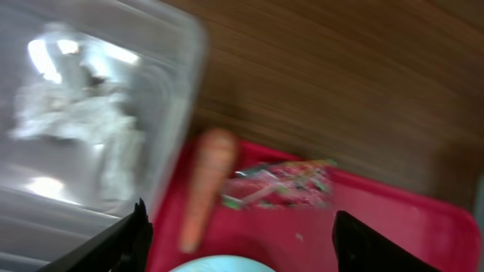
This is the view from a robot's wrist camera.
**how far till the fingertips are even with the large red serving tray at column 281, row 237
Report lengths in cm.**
Something like 12.7 centimetres.

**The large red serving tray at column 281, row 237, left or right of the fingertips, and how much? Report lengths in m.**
Roughly 0.045 metres to the right.

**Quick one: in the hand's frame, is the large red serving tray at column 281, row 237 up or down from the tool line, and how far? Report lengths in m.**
You'd move 0.151 metres down.

